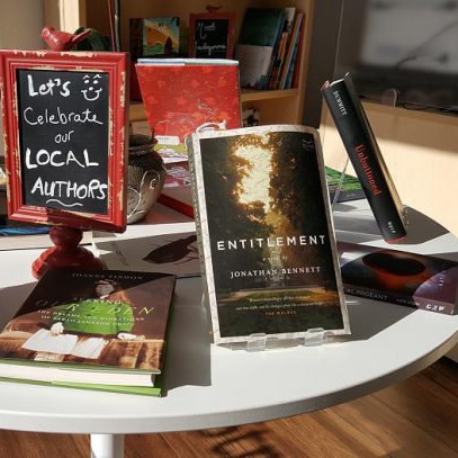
What's the depth to the green book near (89,333), in cm?
Answer: 81.9
What's the depth to the hardcover book near (267,233), in cm?
Answer: 85.5
What's the depth to the sign stand near (66,146), in cm?
Answer: 96.7
